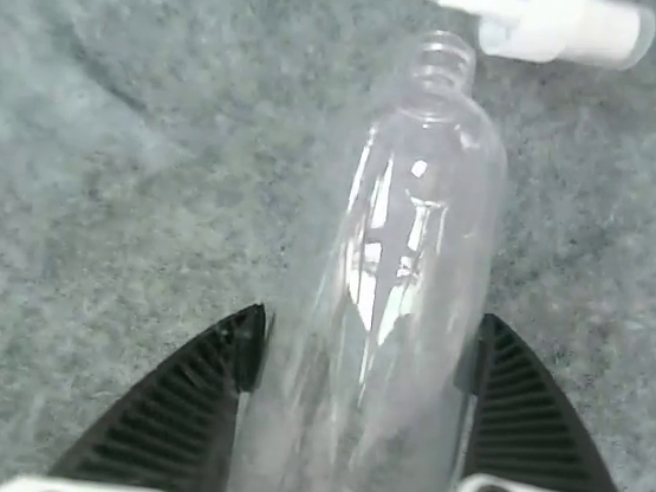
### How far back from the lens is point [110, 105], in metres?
0.147

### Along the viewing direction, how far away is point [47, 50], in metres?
0.144

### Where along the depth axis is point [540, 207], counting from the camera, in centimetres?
17.5

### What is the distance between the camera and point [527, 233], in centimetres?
17.5

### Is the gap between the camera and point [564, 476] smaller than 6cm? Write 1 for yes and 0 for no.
0

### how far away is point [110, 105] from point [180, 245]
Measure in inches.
1.7

